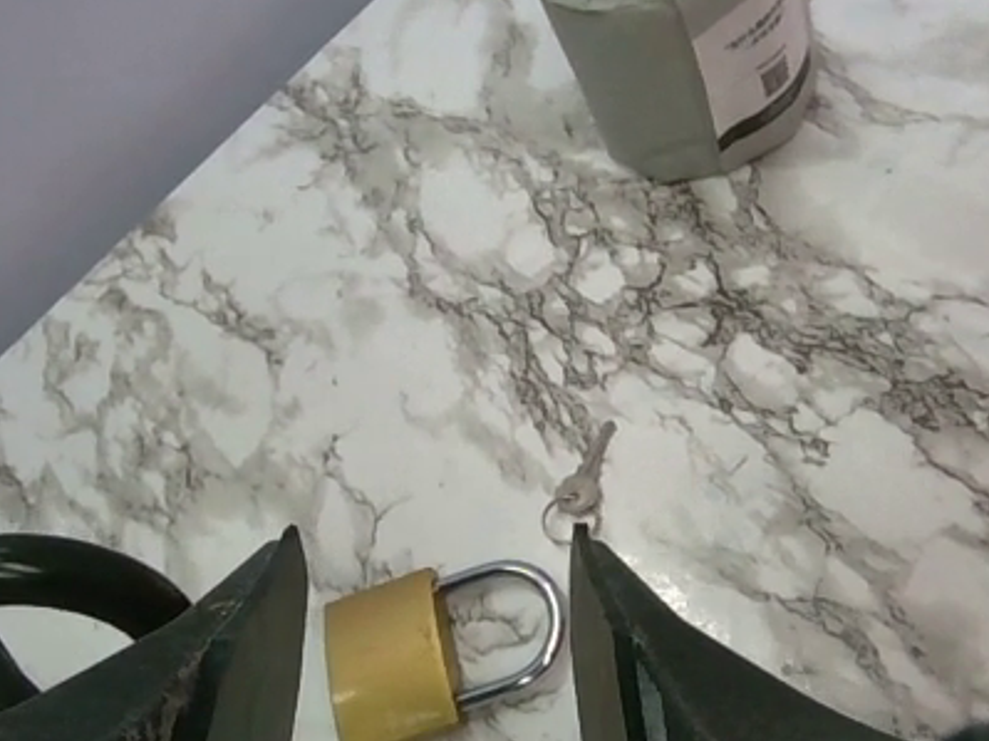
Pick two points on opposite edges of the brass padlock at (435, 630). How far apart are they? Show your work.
Actual span ≈ 6.1 cm
Edge pixels: (414, 571), (466, 715)
Span in the image = √((466 − 414)² + (715 − 571)²) = 153 px
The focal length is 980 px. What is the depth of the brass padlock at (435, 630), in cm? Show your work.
Distance = focal length × actual span / span in the image = 980 × 6.1 / 153 = 39.1 cm
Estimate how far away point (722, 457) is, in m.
0.387
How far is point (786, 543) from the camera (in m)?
0.361
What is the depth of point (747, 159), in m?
0.444
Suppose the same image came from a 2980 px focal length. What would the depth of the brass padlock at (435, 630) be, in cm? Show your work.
Distance = focal length × actual span / span in the image = 2980 × 6.1 / 153 = 118.8 cm
